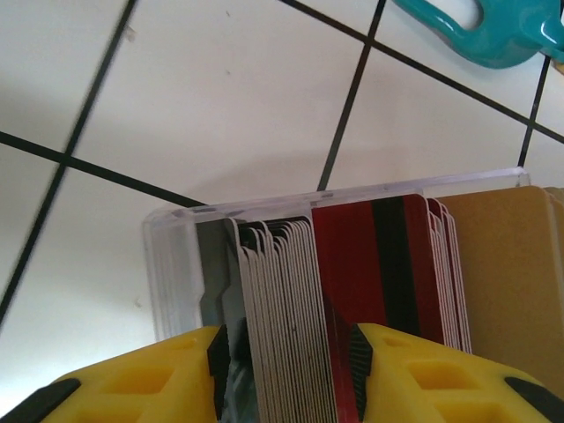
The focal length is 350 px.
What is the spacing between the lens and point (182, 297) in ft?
0.46

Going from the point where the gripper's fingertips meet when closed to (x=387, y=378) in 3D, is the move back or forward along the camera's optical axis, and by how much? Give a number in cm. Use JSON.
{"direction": "back", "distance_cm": 2.9}

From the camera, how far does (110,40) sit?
0.14 metres

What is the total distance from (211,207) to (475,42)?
14.9cm

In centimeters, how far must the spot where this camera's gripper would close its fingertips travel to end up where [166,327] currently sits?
6.6

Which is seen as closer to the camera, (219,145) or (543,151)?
(219,145)

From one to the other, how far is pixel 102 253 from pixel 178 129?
5.7 cm

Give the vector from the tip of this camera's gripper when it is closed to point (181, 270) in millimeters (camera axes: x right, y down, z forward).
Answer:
(-42, -12, 46)

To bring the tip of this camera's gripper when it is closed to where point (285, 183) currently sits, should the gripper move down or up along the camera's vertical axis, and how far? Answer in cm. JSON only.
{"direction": "up", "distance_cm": 4.8}

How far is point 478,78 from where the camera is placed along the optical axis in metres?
0.18

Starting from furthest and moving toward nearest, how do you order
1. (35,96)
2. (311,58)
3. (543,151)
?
(543,151), (311,58), (35,96)

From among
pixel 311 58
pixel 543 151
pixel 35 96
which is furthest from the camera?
pixel 543 151

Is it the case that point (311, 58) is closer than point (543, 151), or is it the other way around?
point (311, 58)

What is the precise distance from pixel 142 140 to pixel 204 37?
0.05 m

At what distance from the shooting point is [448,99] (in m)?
0.17

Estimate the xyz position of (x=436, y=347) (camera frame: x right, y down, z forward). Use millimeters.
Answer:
(33, 28, 74)

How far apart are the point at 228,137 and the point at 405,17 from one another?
0.350ft

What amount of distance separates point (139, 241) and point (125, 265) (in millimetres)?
11

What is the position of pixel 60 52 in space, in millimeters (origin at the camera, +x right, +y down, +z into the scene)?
(-85, -62, 132)

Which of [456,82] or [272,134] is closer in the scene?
[272,134]

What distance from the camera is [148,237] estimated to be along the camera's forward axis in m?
0.14

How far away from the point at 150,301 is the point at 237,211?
50 mm

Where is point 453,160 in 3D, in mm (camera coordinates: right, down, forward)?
(85, -27, 171)

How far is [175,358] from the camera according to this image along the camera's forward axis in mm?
71

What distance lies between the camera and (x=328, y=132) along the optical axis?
0.513ft

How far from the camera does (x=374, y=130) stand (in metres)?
0.16

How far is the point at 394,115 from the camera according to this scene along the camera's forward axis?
165 mm
